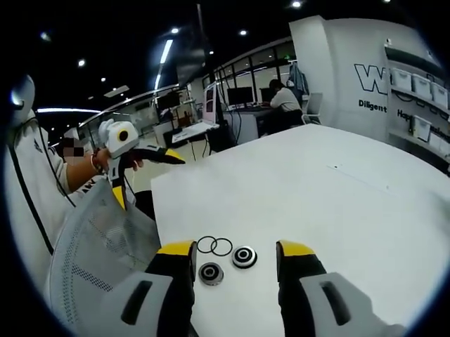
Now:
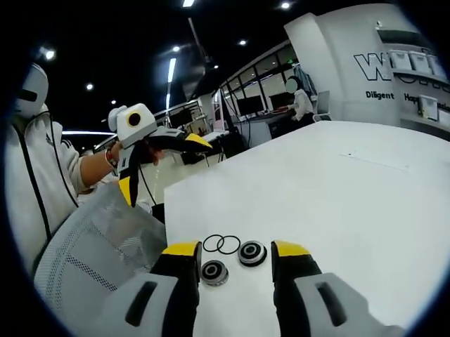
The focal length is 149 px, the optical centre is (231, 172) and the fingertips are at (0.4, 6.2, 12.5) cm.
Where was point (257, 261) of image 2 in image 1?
[249, 264]
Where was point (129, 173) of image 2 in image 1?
[120, 182]
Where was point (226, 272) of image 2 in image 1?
[222, 274]
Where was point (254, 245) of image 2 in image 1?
[246, 250]
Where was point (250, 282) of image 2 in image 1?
[244, 284]
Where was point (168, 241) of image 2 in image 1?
[161, 239]
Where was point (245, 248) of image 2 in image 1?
[239, 253]
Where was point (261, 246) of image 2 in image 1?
[252, 251]
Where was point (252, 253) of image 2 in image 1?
[245, 257]
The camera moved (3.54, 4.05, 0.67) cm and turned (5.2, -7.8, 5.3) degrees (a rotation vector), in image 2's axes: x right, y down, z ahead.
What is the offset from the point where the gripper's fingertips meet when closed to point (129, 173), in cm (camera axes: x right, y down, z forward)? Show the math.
Match in image 1: (120, 182)
Lens distortion: too large to triangulate
Depth by eye ≈ 18.1 cm
Right of the camera ≈ -14.9 cm
Down from the camera ≈ 0.0 cm
Offset = (right, down, depth) - fingertips = (-14.9, 0.0, 18.1) - (0.4, 6.2, 12.5) = (-15.3, -6.2, 5.6) cm
If I closed now, would that point be between the fingertips? no
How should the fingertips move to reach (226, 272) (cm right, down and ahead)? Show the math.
Match in image 1: (222, 274)
Lens distortion: large, but it mostly cancels out here
With the camera's turn undone = (222, 274) rotated by (-5.2, 7.8, -5.3) degrees = (253, 295)
Disparity in x = 253 - 226 = 27 px
Pixels from centre = 253 - 231 = 22 px
Depth = (focal length × move right - pixels from centre × move ahead) / disparity = (149 × 3.54 - 22 × 0.67) / 27 = (527.46 - 14.74) / 27 = 512.72 / 27 = 19.0 cm
Right of the camera ≈ -0.9 cm
Down from the camera ≈ 15.2 cm
Offset = (right, down, depth) - fingertips = (-0.9, 15.2, 19.0) - (0.4, 6.2, 12.5) = (-1.3, 9.0, 6.5) cm
If I closed now, would that point be between the fingertips? no
